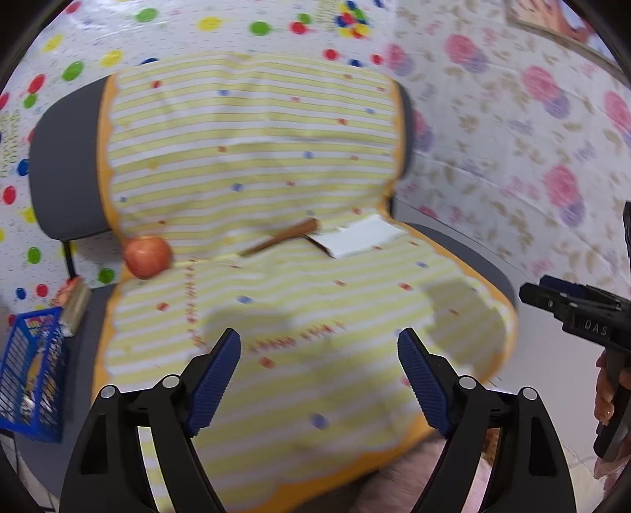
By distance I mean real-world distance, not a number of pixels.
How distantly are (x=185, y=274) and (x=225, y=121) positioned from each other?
24.0cm

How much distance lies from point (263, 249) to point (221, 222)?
3.40 inches

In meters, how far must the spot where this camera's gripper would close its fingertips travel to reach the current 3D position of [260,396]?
0.105

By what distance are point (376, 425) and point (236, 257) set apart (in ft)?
1.061

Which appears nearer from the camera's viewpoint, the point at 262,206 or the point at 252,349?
the point at 252,349

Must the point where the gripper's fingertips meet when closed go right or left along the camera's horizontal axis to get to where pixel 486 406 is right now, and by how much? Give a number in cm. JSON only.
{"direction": "right", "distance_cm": 5.4}

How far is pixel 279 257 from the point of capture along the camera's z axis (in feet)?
1.212

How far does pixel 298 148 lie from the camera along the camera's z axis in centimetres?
38.1

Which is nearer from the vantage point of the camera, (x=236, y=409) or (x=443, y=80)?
(x=236, y=409)

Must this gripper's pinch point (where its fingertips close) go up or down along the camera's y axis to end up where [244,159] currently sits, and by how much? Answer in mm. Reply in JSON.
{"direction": "up", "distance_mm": 207}

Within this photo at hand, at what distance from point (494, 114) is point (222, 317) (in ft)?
2.509

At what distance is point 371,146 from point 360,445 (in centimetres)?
49.2

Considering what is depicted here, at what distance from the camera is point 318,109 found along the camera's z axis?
37.1 centimetres

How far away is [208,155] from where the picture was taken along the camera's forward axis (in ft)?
1.016

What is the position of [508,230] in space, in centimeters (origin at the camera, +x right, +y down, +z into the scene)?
(52.7, -10.7, 51.6)

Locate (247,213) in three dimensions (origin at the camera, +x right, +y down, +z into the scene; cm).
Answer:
(-12.2, -9.6, 40.1)

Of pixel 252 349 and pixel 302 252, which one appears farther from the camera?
pixel 302 252

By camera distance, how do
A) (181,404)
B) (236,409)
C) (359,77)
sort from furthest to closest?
(359,77) > (236,409) > (181,404)

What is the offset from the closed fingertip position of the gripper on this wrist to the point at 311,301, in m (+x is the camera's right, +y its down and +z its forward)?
(-0.007, 0.003, 0.156)

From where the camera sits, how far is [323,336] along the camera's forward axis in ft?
0.803

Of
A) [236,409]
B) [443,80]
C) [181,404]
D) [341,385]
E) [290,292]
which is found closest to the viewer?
[181,404]

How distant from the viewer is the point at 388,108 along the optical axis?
42.7 cm

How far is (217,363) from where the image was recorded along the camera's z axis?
3.34 inches

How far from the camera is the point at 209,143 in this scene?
0.302 meters

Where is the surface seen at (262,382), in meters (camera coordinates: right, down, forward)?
(-0.049, 0.100, 0.195)

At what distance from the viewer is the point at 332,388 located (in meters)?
0.204

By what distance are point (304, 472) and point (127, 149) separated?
17.70 inches
